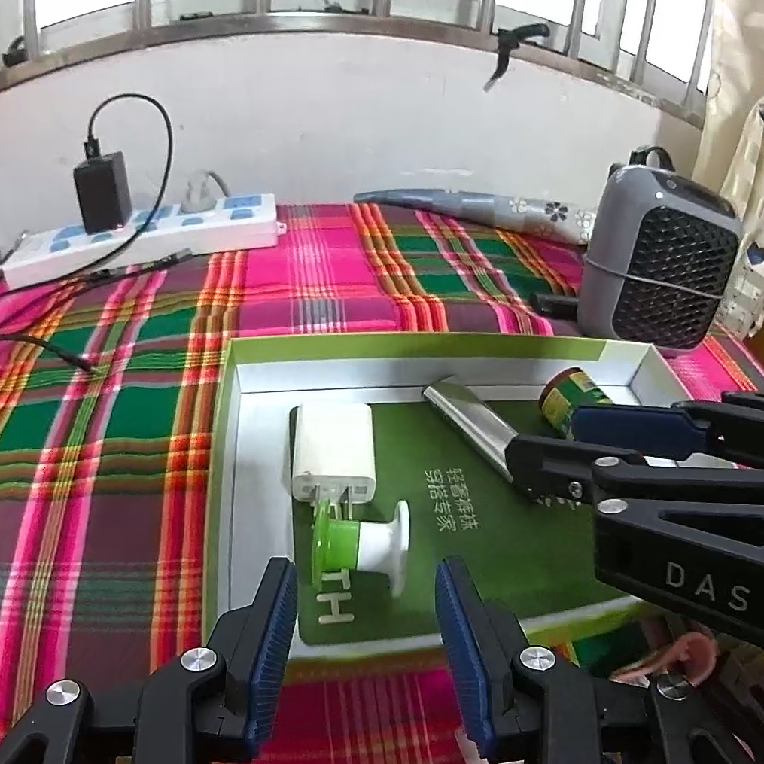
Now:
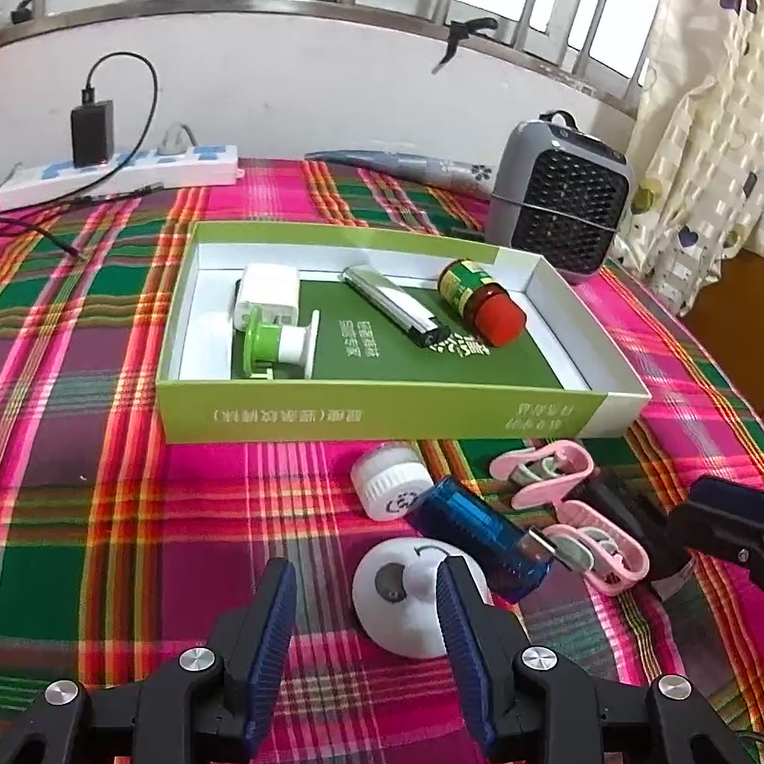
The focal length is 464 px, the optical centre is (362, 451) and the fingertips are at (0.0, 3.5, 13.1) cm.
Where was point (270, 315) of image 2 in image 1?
[341, 491]
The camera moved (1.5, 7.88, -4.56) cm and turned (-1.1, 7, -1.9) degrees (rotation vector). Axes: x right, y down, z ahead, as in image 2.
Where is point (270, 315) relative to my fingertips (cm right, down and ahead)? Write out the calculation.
In image 1: (341, 491)
Lens distortion: small
Without the rotation = (341, 491) rotated by (1.1, -7, 1.9) degrees = (282, 481)
Shift in y = 481 - 315 = 166 px
Pixels from centre = 481 - 451 = 30 px
Depth = (focal length × move down - pixels from centre × move ahead) / shift = (464 × 7.88 - 30 × (-4.56)) / 166 = (3656.32 - (-136.8)) / 166 = 3793.12 / 166 = 22.9 cm
Right of the camera ≈ -4.7 cm
Down from the camera ≈ -7.0 cm
Offset = (right, down, depth) - fingertips = (-4.7, -7.0, 22.9) - (0.0, 3.5, 13.1) = (-4.7, -10.5, 9.8) cm
Would closing now pinch that exact spot? no
